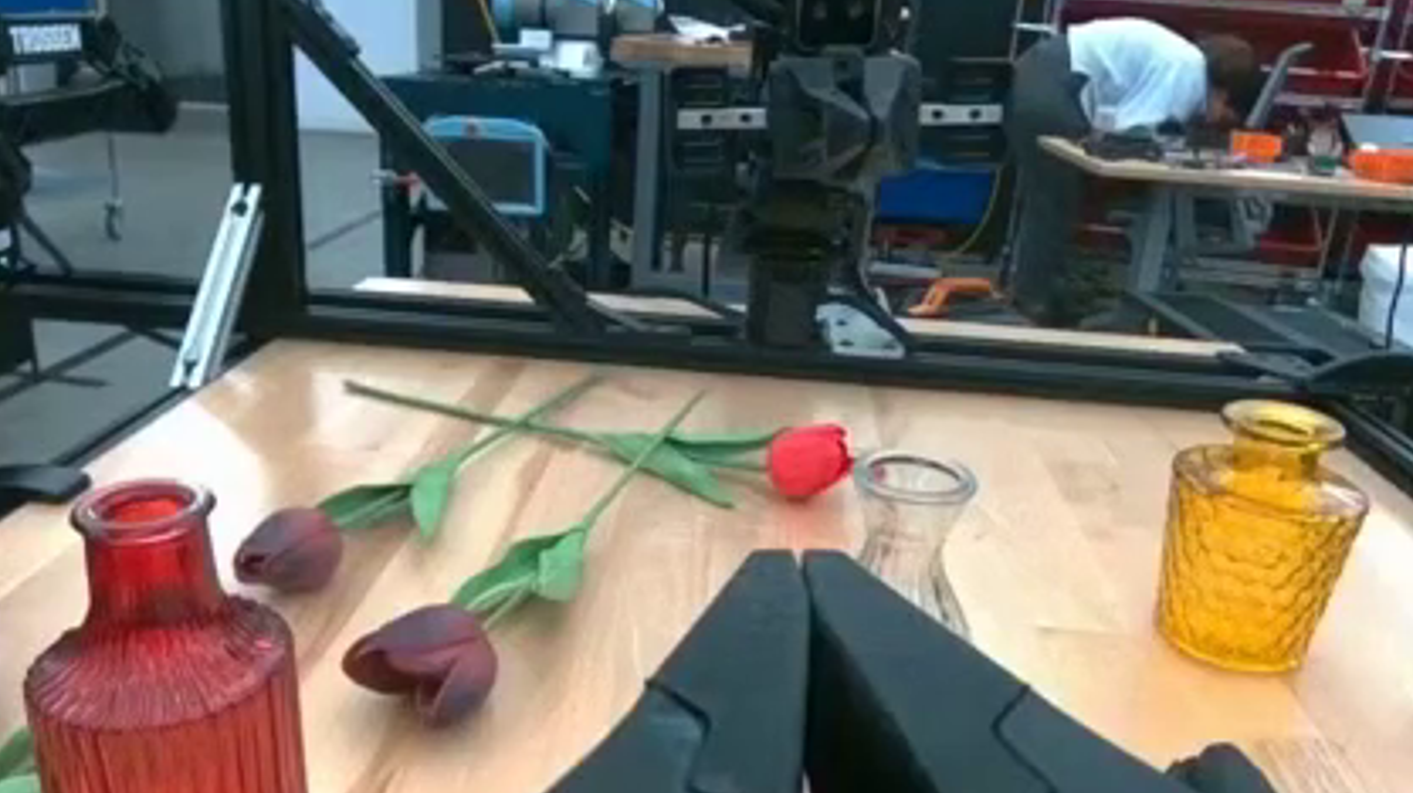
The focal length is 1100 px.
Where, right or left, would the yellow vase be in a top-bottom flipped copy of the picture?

Right

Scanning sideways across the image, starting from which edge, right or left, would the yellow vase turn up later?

Left

